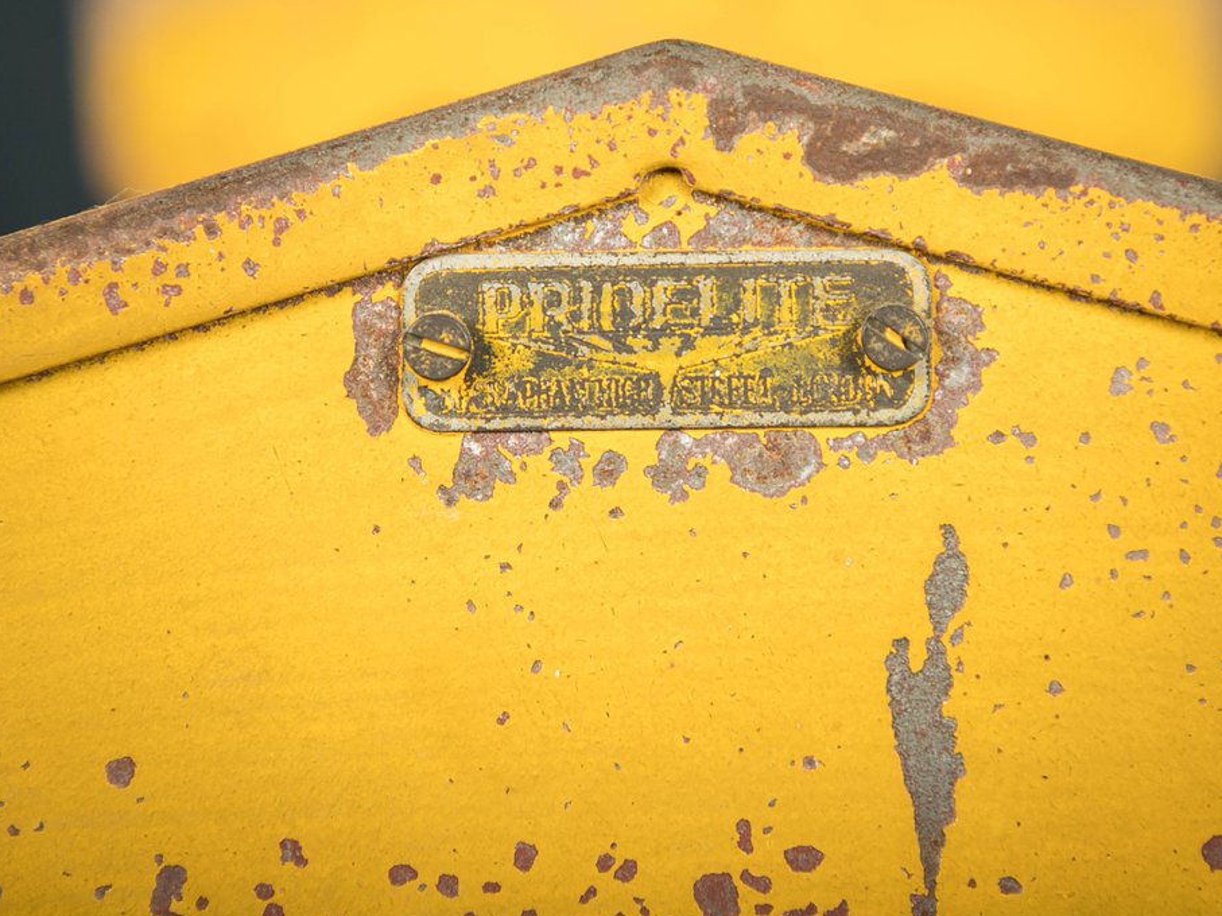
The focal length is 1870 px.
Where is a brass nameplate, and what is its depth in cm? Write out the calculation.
Pixel: (664, 338)
Edge pixels: (402, 342), (927, 334)
Span in pixels = √((927 − 402)² + (342 − 334)²) = 525 px
Physical span ≈ 5.5 cm
Depth = focal length × physical span ÷ span in pixels = 1870 × 5.5 ÷ 525 = 19.6 cm
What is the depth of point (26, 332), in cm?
19.7
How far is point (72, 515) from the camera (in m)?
0.198
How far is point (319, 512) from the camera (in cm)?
19.7
